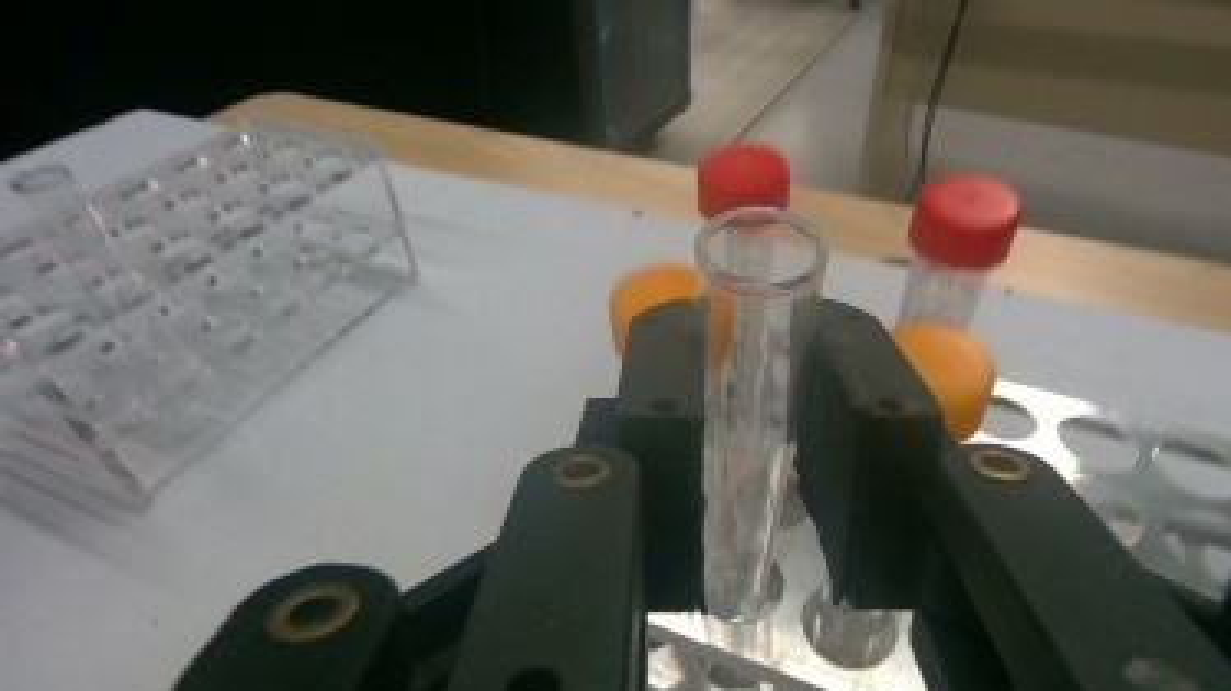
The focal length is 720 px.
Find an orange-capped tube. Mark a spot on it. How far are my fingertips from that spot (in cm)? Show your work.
Where the fingertips would meet: pixel (753, 409), depth ≈ 11.2 cm
Orange-capped tube: pixel (952, 360), depth ≈ 11.8 cm
Forward = object depth - fingertip depth = 11.8 - 11.2 = 0.6 cm
Right of the fingertips ≈ 3.3 cm
Down from the fingertips ≈ -0.8 cm
Straight-line distance = √(forward² + right² + down²) = √(0.6² + 3.3² + (-0.8)²) = 3.4 cm
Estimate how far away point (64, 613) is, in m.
0.223
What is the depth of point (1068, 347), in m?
0.320
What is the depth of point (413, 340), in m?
0.322
